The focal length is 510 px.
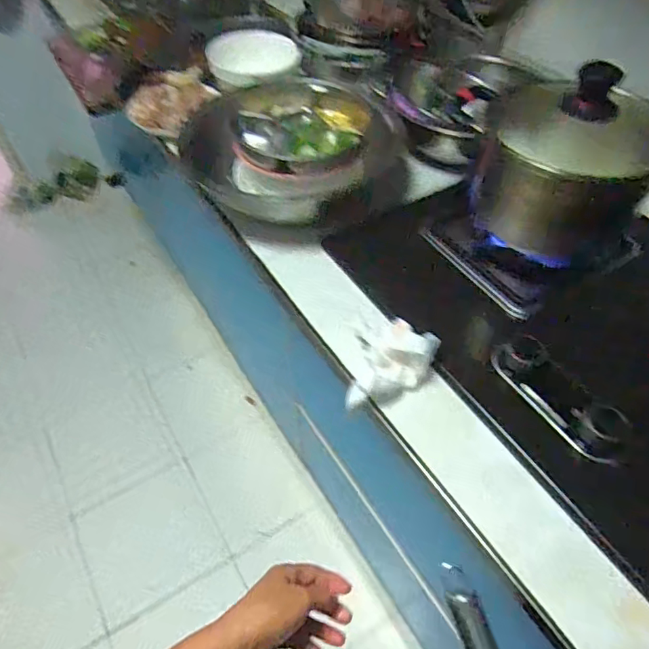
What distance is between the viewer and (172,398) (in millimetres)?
1529

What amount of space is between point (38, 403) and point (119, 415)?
9.48 inches

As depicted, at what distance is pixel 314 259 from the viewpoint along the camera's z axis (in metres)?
0.756

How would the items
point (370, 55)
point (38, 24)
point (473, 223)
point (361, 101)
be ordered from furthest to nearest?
point (38, 24) > point (370, 55) > point (361, 101) > point (473, 223)

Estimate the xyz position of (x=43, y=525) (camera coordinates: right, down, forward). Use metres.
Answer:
(-0.717, 0.512, 1.311)

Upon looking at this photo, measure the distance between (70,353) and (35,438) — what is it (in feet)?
0.932

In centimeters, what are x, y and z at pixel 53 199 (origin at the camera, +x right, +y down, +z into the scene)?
(-115.4, -53.1, 218.9)

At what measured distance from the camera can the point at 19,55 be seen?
74.37 inches

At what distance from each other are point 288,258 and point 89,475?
100.7cm

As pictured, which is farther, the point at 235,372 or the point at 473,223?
the point at 235,372

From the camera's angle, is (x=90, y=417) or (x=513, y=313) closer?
(x=513, y=313)

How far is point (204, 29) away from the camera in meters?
1.360

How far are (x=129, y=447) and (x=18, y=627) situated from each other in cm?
47.0

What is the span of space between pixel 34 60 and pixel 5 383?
4.044ft

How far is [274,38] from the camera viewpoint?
1.016 m

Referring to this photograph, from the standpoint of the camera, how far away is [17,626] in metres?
1.216

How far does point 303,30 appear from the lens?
1001 mm

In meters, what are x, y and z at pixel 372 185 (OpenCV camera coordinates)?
(0.081, -0.231, 0.858)

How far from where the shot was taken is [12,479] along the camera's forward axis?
4.541 feet

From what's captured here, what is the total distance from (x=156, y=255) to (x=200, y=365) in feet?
1.697

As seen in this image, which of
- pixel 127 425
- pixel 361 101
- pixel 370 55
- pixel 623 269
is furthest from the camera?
pixel 127 425

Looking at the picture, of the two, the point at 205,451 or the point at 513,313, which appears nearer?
the point at 513,313

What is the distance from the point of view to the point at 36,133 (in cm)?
205.7
